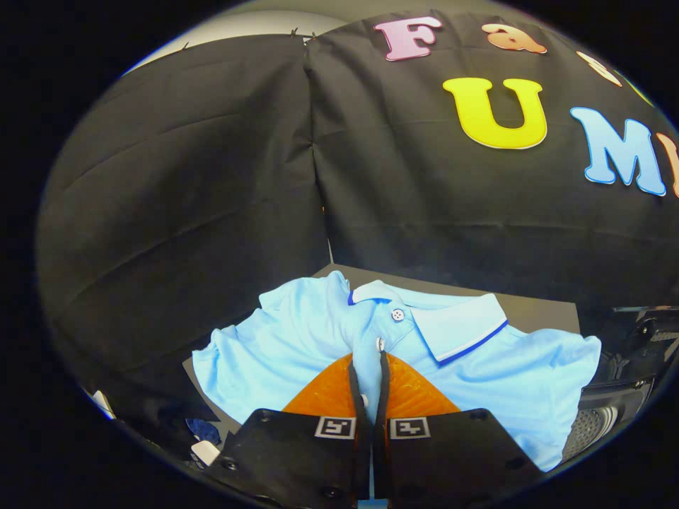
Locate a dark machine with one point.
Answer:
[631, 367]

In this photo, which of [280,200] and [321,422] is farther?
[280,200]

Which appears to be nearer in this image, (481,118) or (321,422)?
(321,422)

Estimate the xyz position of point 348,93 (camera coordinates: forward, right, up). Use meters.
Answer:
(0.630, 0.000, 0.656)

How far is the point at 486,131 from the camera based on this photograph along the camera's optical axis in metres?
0.501

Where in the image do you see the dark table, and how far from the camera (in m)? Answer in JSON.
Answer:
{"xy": [539, 311], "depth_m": 0.182}

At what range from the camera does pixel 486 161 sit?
0.544 m

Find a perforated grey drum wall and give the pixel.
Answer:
[588, 424]

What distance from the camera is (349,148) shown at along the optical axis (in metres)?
0.723

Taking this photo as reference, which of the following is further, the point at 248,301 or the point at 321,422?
the point at 248,301

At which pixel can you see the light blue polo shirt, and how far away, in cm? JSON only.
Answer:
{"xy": [496, 375], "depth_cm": 11.9}

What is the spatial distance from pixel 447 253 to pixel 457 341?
0.657 m

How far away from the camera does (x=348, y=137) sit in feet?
2.313

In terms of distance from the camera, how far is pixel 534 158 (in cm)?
43.7

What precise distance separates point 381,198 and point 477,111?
484mm

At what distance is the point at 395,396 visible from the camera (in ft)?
0.275

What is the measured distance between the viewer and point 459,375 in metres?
0.133

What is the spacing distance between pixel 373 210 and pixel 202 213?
573 millimetres

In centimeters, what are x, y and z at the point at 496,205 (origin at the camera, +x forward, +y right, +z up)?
(57.9, 47.5, 18.3)

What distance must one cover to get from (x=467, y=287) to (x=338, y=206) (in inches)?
23.43

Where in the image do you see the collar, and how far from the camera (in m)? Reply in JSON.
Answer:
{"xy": [457, 329], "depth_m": 0.171}

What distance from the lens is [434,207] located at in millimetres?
703
